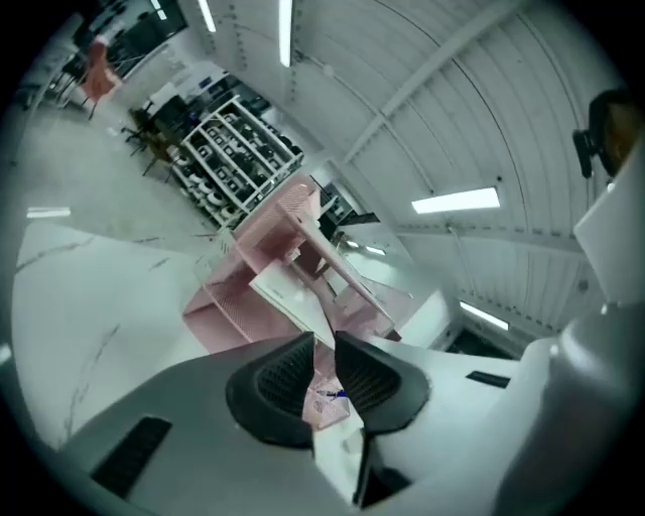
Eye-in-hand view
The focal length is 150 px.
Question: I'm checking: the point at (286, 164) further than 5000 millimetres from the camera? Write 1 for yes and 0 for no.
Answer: 0

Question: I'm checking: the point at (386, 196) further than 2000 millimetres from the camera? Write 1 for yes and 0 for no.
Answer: 1

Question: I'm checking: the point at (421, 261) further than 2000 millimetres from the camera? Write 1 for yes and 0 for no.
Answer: 1

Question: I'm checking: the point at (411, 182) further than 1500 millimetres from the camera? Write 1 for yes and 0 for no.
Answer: 1

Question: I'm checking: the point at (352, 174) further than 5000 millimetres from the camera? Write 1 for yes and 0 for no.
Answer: 0

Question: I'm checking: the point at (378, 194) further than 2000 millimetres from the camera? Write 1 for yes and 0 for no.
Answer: 1

